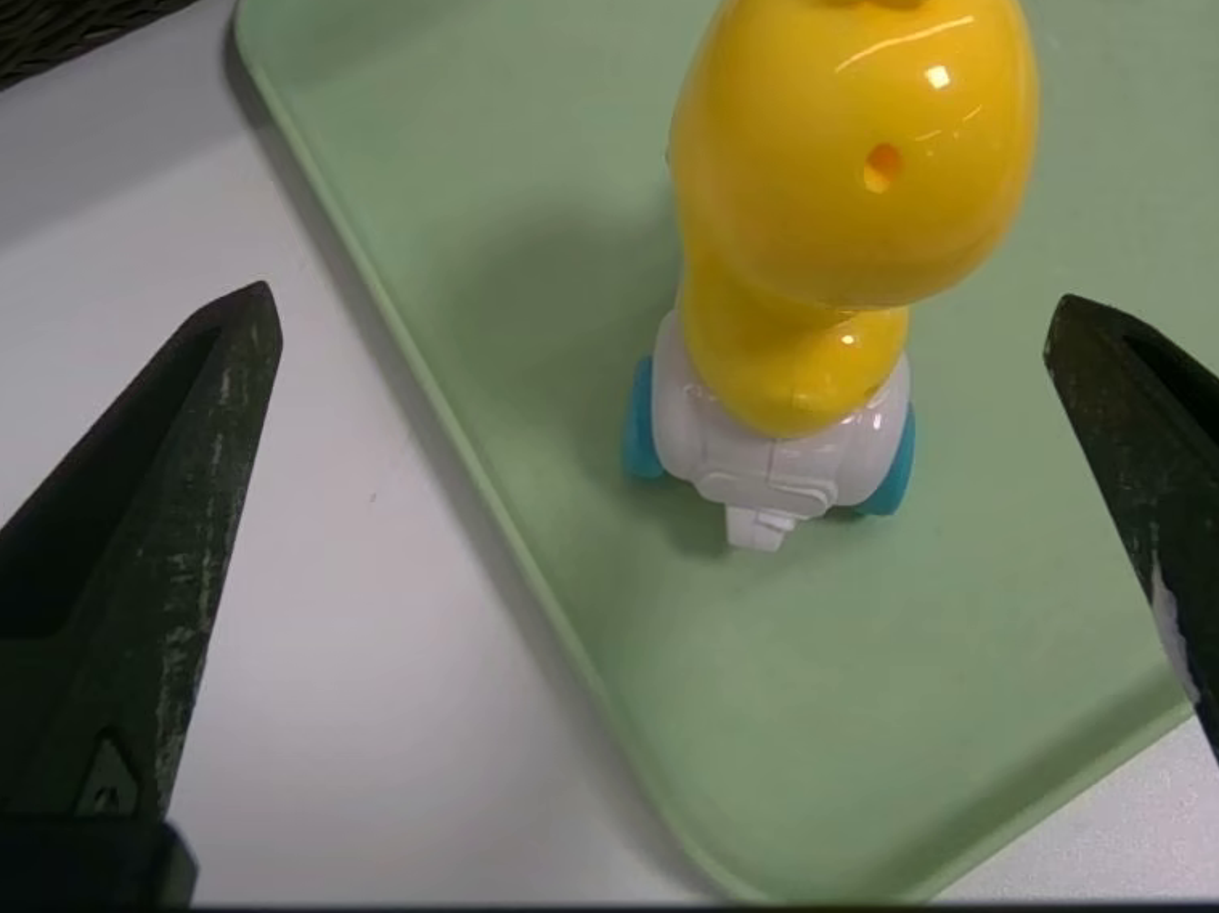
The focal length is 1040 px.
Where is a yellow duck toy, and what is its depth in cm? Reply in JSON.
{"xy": [856, 113], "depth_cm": 12.3}
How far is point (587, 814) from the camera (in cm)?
19.6
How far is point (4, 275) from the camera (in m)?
0.248
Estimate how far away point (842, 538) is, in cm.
21.5
